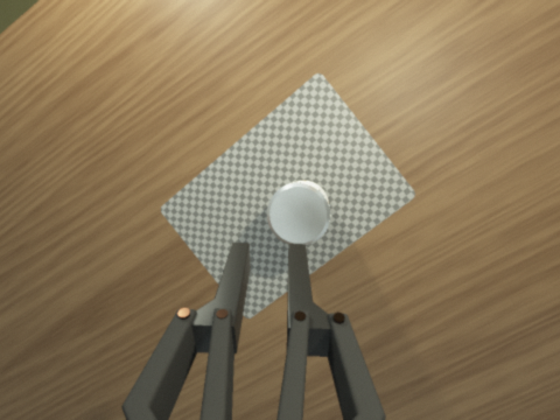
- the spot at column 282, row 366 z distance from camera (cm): 53.6
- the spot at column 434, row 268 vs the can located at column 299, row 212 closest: can located at column 299, row 212
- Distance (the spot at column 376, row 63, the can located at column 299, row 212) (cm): 24.3
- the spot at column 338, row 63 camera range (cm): 47.7
